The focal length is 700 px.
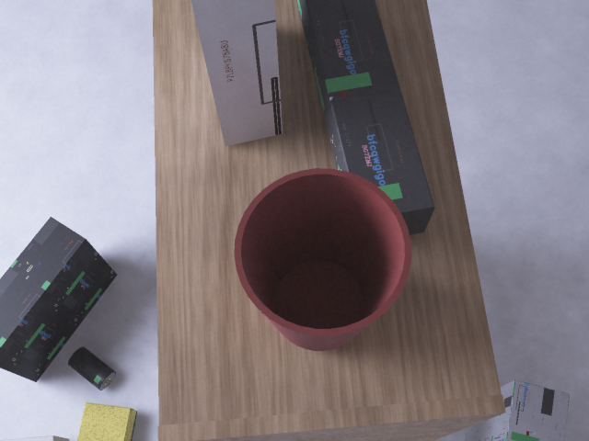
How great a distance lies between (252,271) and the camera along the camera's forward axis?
331mm

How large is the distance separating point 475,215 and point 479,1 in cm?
41.3

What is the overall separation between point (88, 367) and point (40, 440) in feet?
0.38

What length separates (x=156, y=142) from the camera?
1.432ft

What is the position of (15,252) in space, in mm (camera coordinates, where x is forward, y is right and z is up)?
(1086, -434, -49)

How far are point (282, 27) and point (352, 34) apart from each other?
6.8 cm

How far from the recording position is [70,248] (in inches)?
35.93

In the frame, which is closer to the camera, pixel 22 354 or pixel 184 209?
pixel 184 209

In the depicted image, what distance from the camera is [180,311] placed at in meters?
0.40

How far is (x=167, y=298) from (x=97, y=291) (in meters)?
0.68

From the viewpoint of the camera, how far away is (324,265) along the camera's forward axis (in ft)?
1.32

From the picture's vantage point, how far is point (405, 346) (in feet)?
1.27

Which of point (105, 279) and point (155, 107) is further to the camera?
point (105, 279)

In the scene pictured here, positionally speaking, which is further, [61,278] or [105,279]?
[105,279]

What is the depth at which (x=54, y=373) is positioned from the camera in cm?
101.7

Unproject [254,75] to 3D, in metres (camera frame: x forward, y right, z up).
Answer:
(0.370, -0.021, 0.077)

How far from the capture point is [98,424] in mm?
955
